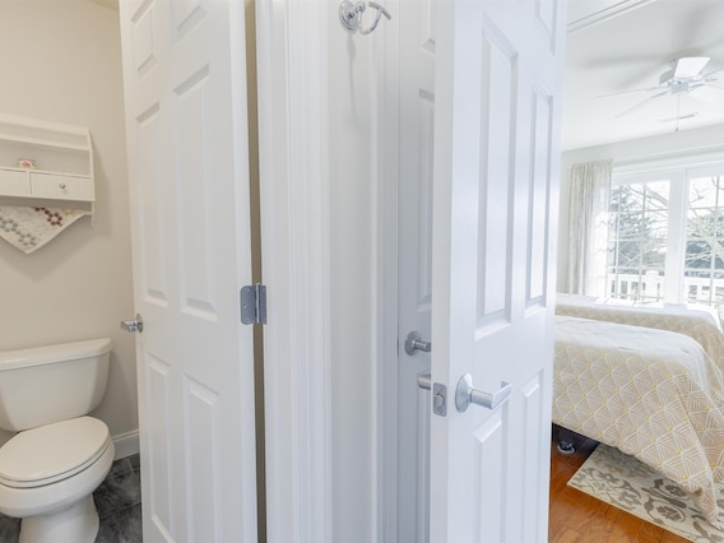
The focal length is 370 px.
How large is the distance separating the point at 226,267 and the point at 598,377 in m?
1.93

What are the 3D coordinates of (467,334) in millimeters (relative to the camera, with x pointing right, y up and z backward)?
(179, -107, -636)

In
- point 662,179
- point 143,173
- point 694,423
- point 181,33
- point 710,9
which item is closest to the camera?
point 181,33

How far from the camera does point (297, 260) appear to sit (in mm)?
784

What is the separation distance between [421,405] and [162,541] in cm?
102

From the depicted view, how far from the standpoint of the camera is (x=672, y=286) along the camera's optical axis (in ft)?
14.2

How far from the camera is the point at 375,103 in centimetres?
88

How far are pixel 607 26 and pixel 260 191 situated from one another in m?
2.59

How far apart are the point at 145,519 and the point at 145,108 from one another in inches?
57.3

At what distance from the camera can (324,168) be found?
2.59 feet

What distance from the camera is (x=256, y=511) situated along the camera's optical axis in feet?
3.04

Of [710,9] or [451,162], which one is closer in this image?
[451,162]

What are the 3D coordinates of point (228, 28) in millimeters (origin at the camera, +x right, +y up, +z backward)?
(-289, 526, -814)

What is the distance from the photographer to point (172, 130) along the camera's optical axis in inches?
41.6

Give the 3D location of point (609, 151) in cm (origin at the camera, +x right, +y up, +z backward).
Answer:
(310, 151, -468)

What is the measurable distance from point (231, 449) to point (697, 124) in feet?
17.4

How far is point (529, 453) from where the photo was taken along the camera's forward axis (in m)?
0.94

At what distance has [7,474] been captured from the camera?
4.03ft

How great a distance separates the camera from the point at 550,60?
956mm

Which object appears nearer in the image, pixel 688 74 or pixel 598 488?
pixel 598 488

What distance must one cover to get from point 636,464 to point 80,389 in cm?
283

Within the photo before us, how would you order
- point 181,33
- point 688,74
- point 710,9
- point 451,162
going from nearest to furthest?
point 451,162 < point 181,33 < point 710,9 < point 688,74

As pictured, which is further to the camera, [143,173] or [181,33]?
[143,173]
